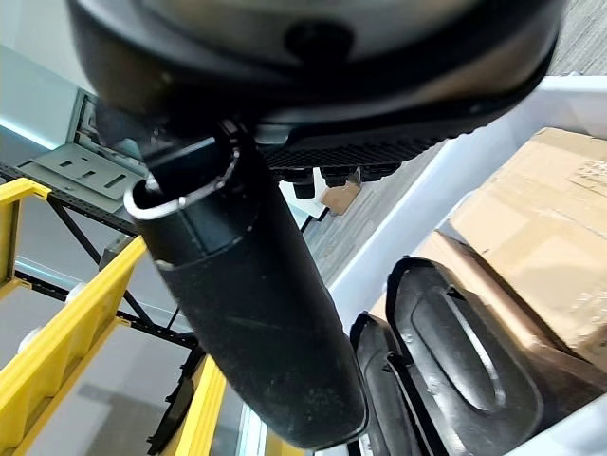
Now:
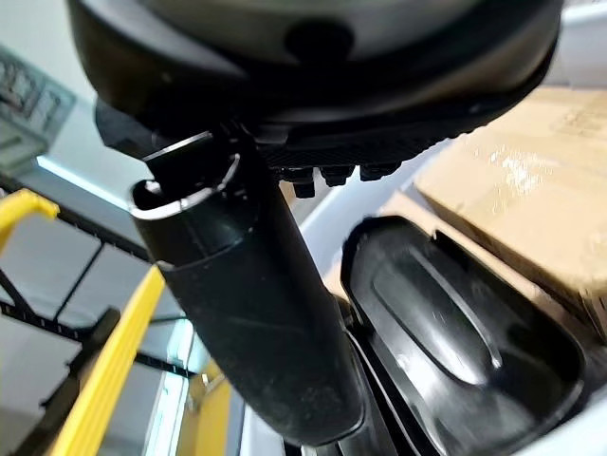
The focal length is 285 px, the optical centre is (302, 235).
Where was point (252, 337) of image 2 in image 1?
on the gripper
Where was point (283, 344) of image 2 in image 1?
on the gripper
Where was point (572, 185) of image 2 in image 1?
[577, 239]
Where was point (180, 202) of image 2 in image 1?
on the gripper
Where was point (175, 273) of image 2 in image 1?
on the gripper
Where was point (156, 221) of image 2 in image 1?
on the gripper
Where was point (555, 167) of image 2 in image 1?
[566, 220]
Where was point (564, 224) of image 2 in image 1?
[566, 276]
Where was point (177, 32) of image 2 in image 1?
on the gripper
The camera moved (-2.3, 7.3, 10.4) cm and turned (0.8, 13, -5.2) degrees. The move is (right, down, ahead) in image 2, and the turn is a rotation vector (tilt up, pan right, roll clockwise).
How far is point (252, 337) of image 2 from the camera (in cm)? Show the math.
In image 1: it moves with the camera, so can't triangulate
Estimated depth ≈ 6.7 cm
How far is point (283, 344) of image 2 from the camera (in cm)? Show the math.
In image 1: it moves with the camera, so can't triangulate
Estimated depth ≈ 6.9 cm
